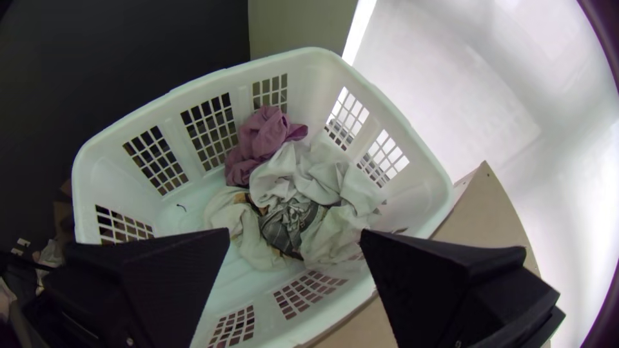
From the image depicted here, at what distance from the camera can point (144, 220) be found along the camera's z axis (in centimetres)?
40.3

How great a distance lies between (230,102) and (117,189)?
0.283 meters

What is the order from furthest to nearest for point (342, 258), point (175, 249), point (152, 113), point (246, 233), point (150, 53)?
point (150, 53), point (246, 233), point (342, 258), point (152, 113), point (175, 249)

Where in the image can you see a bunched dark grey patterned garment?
(283, 227)

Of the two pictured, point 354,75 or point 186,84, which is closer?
point 186,84

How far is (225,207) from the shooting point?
0.445 m

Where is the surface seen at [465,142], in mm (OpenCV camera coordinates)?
(391, -82, 392)

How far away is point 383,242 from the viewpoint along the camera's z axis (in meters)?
0.085

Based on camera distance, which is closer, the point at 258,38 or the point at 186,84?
the point at 186,84

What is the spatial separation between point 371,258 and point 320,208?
1.059 feet

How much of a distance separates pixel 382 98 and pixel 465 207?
9.30 inches

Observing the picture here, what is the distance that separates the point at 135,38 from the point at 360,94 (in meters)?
0.837

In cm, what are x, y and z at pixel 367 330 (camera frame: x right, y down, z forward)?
(8.4, 17.6, 20.2)

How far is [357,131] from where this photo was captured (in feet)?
1.458

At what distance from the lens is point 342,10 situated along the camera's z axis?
17.43 inches

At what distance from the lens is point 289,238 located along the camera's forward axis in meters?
0.413

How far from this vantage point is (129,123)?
28.9cm

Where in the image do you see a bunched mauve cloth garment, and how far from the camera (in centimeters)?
[264, 136], 42.3 centimeters

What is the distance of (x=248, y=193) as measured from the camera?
0.466m
